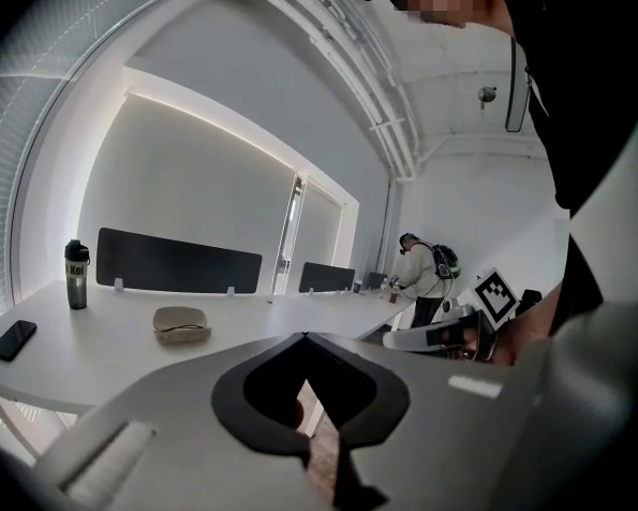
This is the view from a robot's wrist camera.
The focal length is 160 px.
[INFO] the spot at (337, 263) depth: 2.0 m
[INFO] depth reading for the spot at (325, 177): 1.5 m
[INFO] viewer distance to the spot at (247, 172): 1.0 m
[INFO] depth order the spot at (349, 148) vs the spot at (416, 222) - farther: the spot at (416, 222)
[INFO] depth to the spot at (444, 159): 2.9 m
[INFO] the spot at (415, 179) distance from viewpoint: 3.2 m
